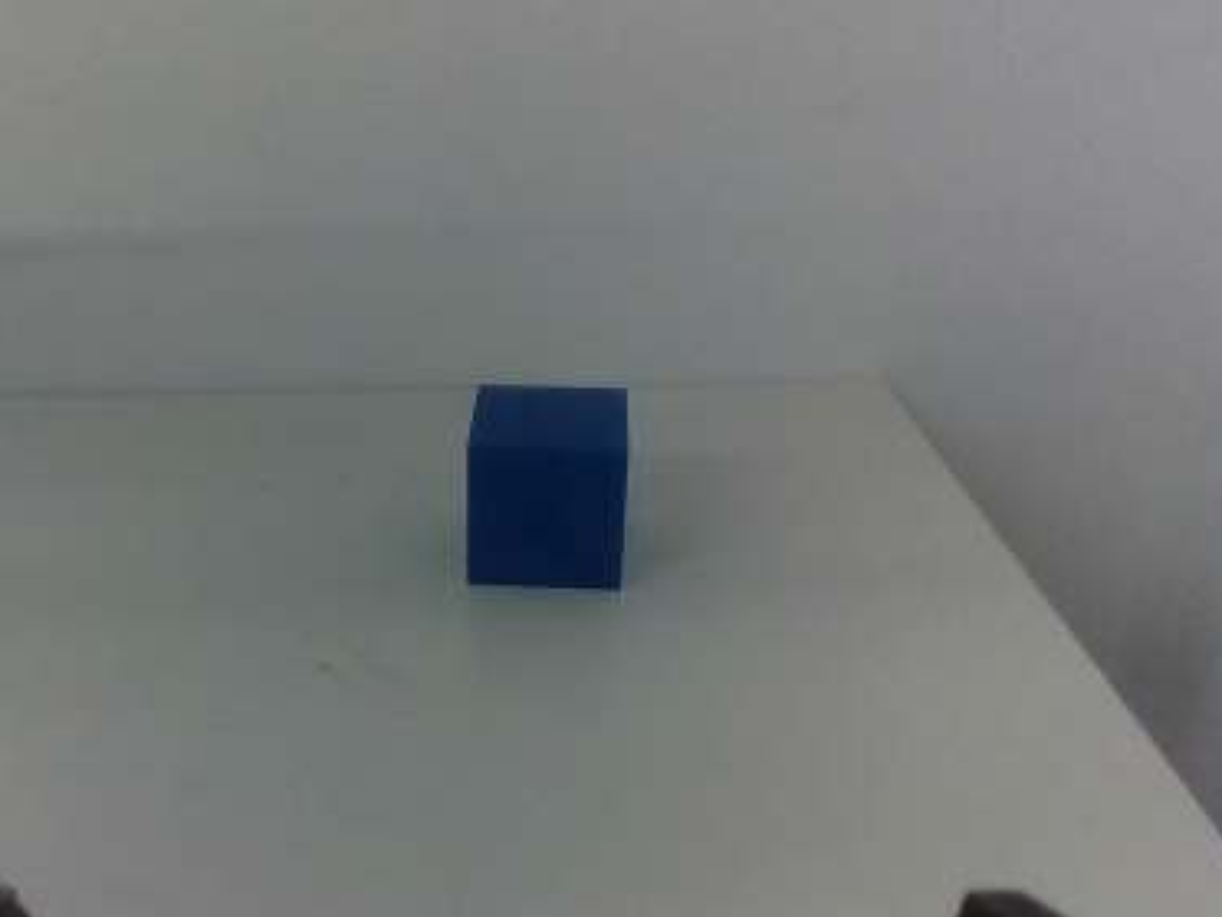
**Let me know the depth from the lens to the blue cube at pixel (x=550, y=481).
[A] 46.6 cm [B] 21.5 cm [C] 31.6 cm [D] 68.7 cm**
[A] 46.6 cm

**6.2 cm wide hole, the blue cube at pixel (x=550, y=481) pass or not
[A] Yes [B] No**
[A] Yes

